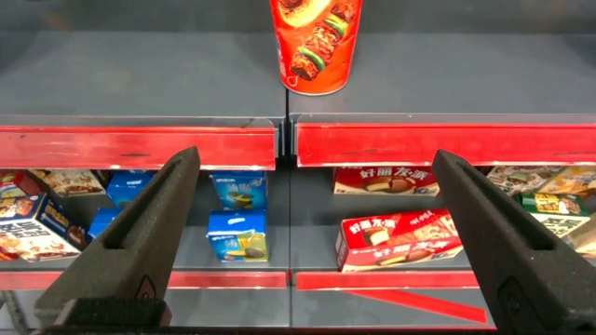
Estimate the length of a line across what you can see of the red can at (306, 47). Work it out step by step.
Physical size ≈ 6.1 cm
Endpoints: (278, 47), (354, 47)
Size in pixels = 354 − 278 = 76 px
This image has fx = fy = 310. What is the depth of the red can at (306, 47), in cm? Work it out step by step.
Depth = focal length × physical size / size in pixels = 310 × 6.1 / 76 = 24.9 cm
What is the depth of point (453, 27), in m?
0.335
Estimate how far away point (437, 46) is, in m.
0.315
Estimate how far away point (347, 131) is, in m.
0.254
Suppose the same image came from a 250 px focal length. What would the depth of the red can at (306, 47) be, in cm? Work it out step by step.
Depth = focal length × physical size / size in pixels = 250 × 6.1 / 76 = 20.1 cm
